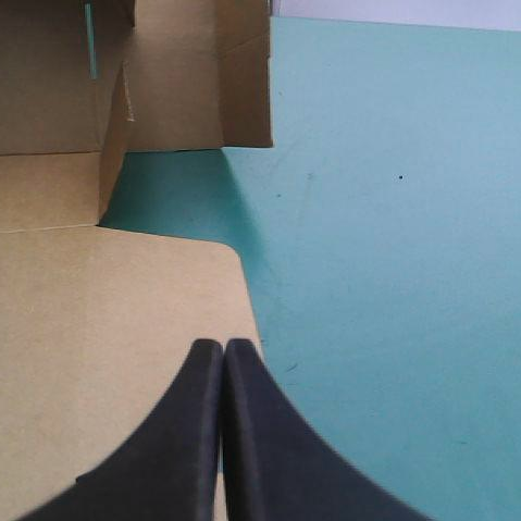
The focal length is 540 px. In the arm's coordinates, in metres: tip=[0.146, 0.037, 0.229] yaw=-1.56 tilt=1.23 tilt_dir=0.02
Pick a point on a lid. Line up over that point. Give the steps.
Lid: at (33, 347)
Going straight down, the gripper lands: below the image
Offset right in the image ≈ -0.105 m
Offset up in the image ≈ 0.117 m
Image right, in the arm's axes = (cos(yaw), sin(yaw)) = (cos(-1.56), sin(-1.56)) = (0.011, -1.000)
Image up, in the arm's axes = (-sin(yaw), cos(yaw)) = (1.000, 0.011)
Move = offset right × image right + offset up × image up = -0.105 × (0.011, -1.000) + 0.117 × (1.000, 0.011) = (0.116, 0.106) m
Goal = tip + move = (0.146, 0.037) + (0.116, 0.106) = (0.262, 0.143) m
Length of the move = √(0.116² + 0.106²) = 0.157 m
Lined up before moving (within 0.02 m)? 0.157 ≥ 0.02, so no
